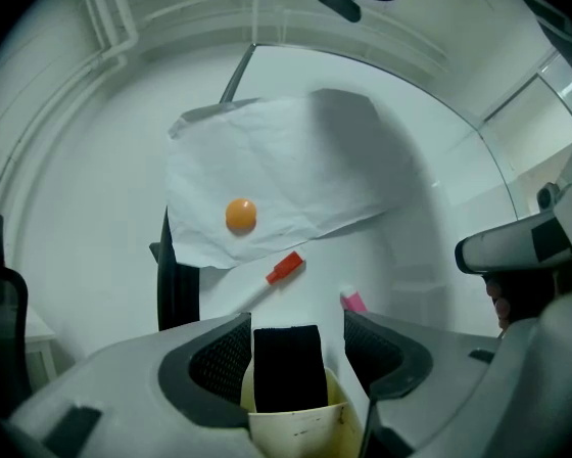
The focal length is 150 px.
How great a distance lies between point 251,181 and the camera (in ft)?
0.512

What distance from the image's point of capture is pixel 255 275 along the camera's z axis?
13.4 cm

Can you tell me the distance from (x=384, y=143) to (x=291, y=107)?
138 millimetres

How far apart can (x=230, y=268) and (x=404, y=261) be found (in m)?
0.187

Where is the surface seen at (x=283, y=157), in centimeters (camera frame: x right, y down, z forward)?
(-0.3, -8.0, 16.6)

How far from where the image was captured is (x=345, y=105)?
7.50 inches

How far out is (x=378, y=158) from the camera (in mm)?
169

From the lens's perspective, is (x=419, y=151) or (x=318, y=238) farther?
(x=419, y=151)

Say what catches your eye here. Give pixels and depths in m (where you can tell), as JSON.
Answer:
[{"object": "red-capped marker", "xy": [283, 268], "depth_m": 0.129}, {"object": "black eraser", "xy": [289, 369]}, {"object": "cream box", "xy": [296, 429]}, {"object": "orange magnet", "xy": [239, 216], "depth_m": 0.142}]

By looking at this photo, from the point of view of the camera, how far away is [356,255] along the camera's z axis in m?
0.145

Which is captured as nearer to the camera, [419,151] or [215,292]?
[215,292]

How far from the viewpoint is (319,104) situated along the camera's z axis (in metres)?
0.191

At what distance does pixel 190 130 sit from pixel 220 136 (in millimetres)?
44

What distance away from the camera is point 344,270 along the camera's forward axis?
14.0 cm

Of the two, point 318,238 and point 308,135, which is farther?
point 308,135

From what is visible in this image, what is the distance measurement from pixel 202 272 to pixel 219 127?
0.563 ft

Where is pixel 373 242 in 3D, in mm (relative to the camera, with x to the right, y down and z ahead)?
(92, 14, 149)

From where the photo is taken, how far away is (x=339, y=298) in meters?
0.133
